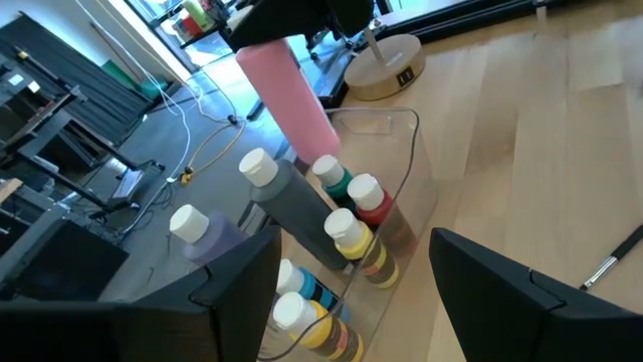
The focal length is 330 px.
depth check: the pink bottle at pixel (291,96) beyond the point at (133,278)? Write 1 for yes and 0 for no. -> 0
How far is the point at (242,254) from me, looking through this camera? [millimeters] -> 81 millimeters
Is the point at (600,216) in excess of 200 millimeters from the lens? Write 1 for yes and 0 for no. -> 1
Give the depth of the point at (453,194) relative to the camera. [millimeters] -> 356 millimeters
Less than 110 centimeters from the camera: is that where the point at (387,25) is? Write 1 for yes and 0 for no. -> 1
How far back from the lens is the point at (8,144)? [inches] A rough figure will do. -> 93 inches
